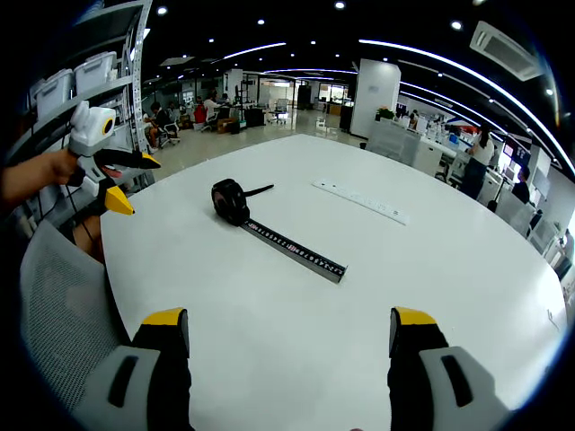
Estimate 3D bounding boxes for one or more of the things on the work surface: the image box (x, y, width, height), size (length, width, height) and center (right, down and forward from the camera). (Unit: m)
1. black tape measure: [211, 179, 135, 104], [0.298, 0.073, 0.080], [-0.022, 0.010, 0.350] m

